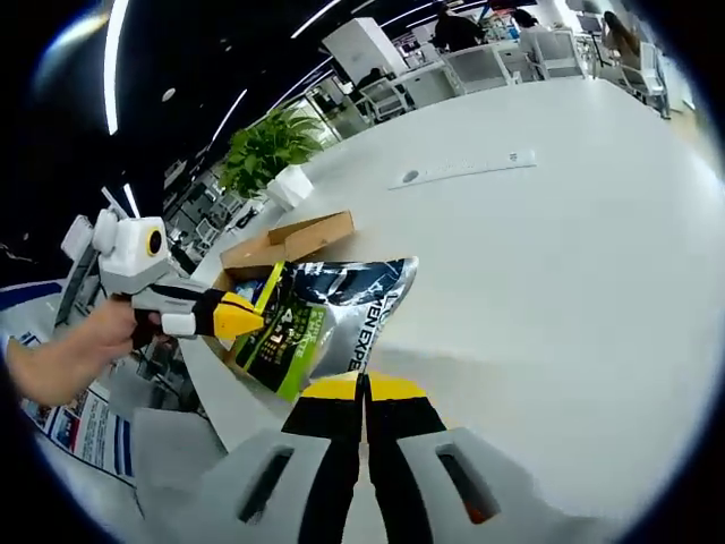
From the camera's point of view, which is nearer: the potted plant near (266, 147) or point (169, 302)? Tell me briefly. -> Point (169, 302) is the nearer one.
Compute the norm of the vector from the potted plant near (266, 147) to point (421, 257). Tell me briefly. -> The distance is about 60.4 cm.
Which is the more distant of point (425, 167) and point (314, 67)? Tell me briefly. -> Point (314, 67) is deeper.
Point (283, 124) — depth? Tell me briefly. -> About 61.4 cm.
Which object has the greater depth, point (306, 237) or point (428, 290)? Tell me briefly. -> Point (306, 237), it's more distant.
Where along the depth axis is point (421, 257), counting from the camera? Tell me briefly. -> About 30.2 cm from the camera.
Based on this photo, what's the distance between point (283, 124) and point (314, 67)? Tell me briefly. -> Roughly 589.5 cm in a straight line.
